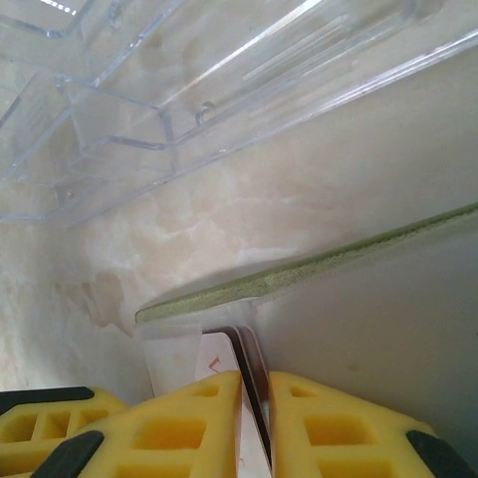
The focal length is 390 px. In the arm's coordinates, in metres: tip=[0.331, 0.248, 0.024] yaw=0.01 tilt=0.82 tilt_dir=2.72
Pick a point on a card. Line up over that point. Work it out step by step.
Card: at (222, 352)
Spot straight below the gripper: (284, 376)
Error right in the image ≈ -0.017 m
Error up in the image ≈ 0.004 m
Image right, in the arm's axes = (cos(yaw), sin(yaw)) = (cos(0.01), sin(0.01)) = (1.000, 0.010)
Image up, in the arm's axes = (-sin(yaw), cos(yaw)) = (-0.010, 1.000)
Move = error right × image right + error up × image up = -0.017 × (1.000, 0.010) + 0.004 × (-0.010, 1.000) = (-0.017, 0.004) m
New position = tip + move = (0.331, 0.248) + (-0.017, 0.004) = (0.314, 0.252) m
Length of the move = √((-0.017)² + 0.004²) = 0.017 m
Lined up before the move (within 0.02 m)? 0.017 < 0.02, so yes
